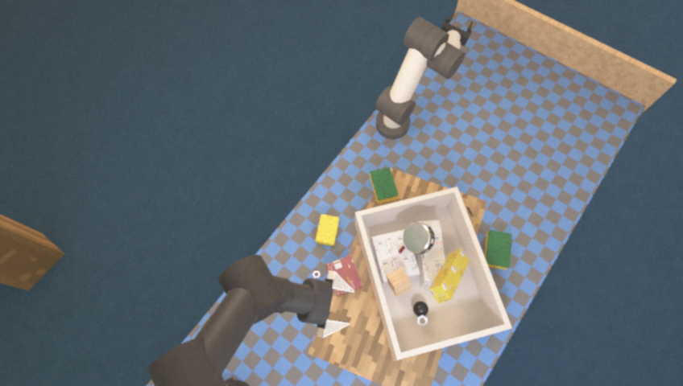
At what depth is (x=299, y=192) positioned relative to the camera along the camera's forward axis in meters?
2.173

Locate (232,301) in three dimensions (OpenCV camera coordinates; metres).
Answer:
(-0.175, 0.173, 0.714)

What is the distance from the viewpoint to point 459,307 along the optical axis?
1.254 metres

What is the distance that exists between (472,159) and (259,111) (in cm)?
129.9

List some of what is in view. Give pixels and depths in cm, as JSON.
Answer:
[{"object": "ball", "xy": [420, 308], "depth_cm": 121.5}, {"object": "sponge", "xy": [498, 249], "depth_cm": 128.8}, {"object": "box", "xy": [391, 256], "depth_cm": 127.8}]

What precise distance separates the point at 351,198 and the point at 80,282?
4.710 feet

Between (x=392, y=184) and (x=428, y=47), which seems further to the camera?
(x=392, y=184)

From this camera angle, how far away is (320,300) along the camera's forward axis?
86.5cm

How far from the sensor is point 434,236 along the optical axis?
1205 mm

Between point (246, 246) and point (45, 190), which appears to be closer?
point (246, 246)

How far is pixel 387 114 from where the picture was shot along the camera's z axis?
4.492 ft

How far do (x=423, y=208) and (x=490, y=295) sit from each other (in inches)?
12.17

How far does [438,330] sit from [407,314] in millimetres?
93

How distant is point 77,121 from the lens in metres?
2.368

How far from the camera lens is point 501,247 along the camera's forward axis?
1290 mm

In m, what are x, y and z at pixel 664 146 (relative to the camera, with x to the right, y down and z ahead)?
(1.604, -0.230, 2.211)

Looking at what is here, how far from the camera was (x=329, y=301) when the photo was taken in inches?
34.76

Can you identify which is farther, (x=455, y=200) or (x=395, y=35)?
(x=395, y=35)
